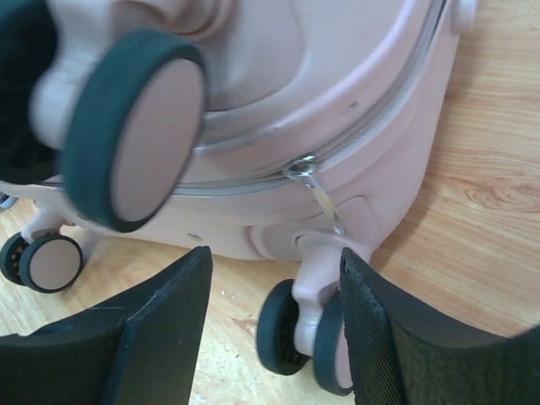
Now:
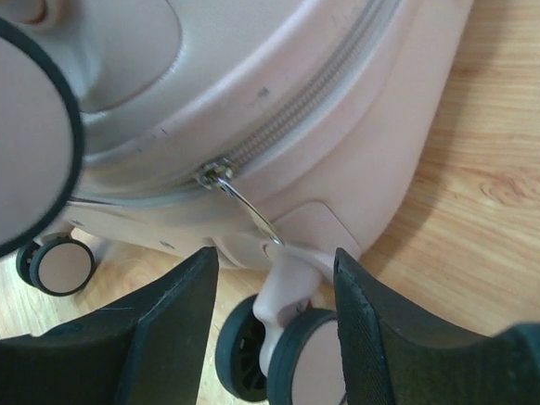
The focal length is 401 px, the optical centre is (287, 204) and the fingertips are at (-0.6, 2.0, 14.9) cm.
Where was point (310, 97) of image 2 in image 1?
[378, 111]
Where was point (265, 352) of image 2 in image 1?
[303, 328]
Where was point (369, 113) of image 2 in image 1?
[410, 126]
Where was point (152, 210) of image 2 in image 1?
[225, 199]
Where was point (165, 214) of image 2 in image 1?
[235, 203]
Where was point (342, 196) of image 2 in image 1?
[379, 194]
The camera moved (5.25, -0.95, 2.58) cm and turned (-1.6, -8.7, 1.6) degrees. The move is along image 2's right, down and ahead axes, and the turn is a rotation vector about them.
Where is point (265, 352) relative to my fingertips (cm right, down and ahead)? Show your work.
Same point in image 1: (303, 328)
Lens distortion: small
Without the rotation = (303, 328) rotated by (1.6, 8.7, -1.6) degrees = (368, 317)
Shift in x = 368 − 265 = 103 px
Pixels from centre = 368 − 287 = 81 px
Depth = (focal length × move right − pixels from centre × move ahead) ÷ shift = (401 × 5.25 − 81 × 2.58) ÷ 103 = (2105.25 − 208.98) ÷ 103 = 1896.27 ÷ 103 = 18.4 cm
Right of the camera = (x − centre x) × depth ÷ focal length = (265 − 287) × 18.4 ÷ 401 = -1.0 cm
Down from the camera = (y − centre y) × depth ÷ focal length = (352 − 204) × 18.4 ÷ 401 = 6.8 cm
From the fingertips = (right, down, depth) − fingertips = (-1.0, 6.8, 18.4) − (-0.6, 2.0, 14.9) = (-0.4, 4.8, 3.5) cm
Would the fingertips close on that exact spot? no
